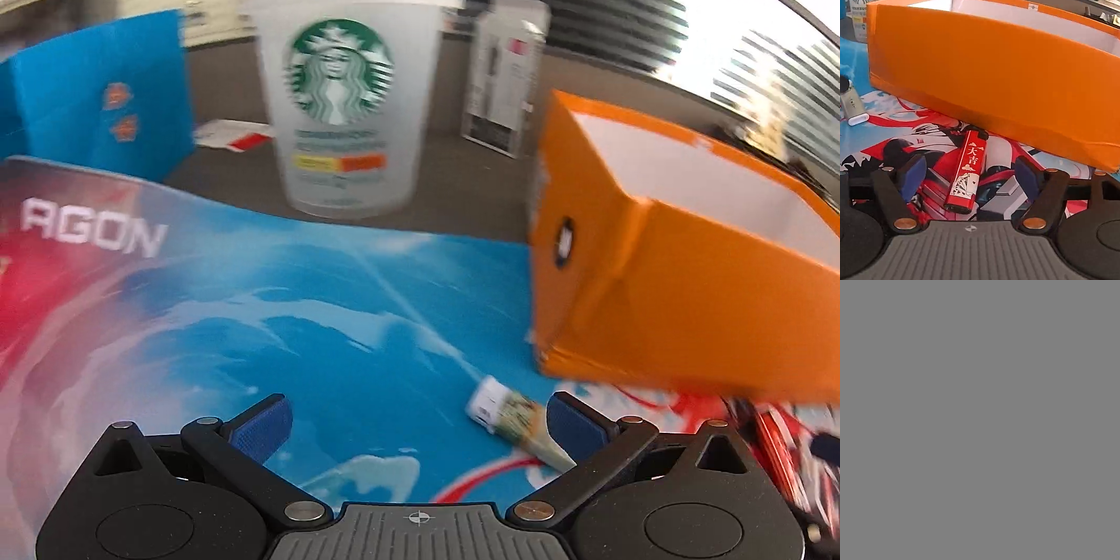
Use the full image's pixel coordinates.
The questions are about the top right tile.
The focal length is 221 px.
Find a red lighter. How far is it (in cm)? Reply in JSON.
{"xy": [967, 174], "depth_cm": 15.5}
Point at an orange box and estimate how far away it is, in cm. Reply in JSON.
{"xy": [1006, 76], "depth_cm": 16.6}
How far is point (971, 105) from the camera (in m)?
0.193
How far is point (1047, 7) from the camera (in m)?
0.293
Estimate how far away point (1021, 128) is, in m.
0.186
